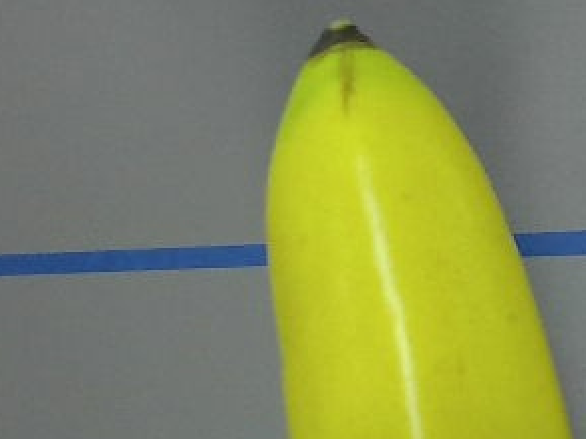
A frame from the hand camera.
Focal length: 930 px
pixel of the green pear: not visible
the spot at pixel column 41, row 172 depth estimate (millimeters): 444
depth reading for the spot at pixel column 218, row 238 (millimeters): 423
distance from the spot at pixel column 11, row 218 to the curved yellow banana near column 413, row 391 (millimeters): 362
